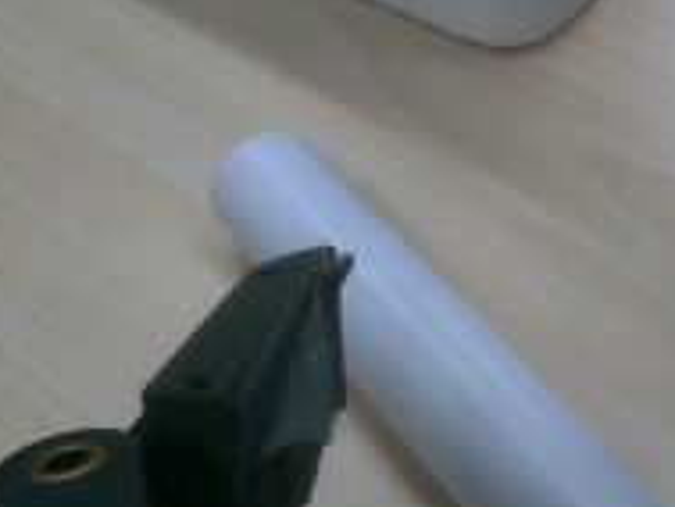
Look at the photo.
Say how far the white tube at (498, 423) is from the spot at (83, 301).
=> 0.096 meters
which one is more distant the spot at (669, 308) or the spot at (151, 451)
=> the spot at (669, 308)
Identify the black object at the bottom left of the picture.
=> It is part of the robot's gripper, showing a black finger or jaw.
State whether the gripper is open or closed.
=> The gripper looks closed, with its jaw tips together.
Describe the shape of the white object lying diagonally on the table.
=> A long, straight cylinder
